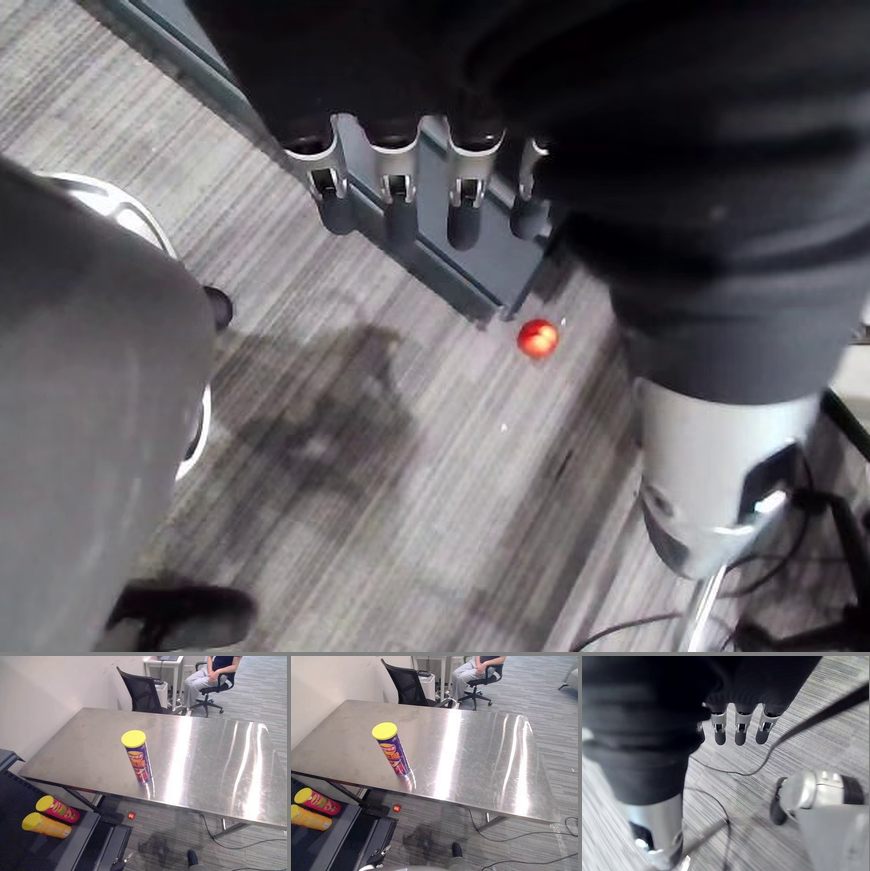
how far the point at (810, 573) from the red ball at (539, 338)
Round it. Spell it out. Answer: Eighty centimetres
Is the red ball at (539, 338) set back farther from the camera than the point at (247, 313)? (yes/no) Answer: Yes
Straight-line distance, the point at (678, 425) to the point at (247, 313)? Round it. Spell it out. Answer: Fifty-seven centimetres
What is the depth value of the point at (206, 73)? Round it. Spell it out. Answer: Forty-eight centimetres
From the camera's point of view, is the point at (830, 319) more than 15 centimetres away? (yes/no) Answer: No
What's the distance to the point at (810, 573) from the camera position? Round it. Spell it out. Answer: Eighty-five centimetres
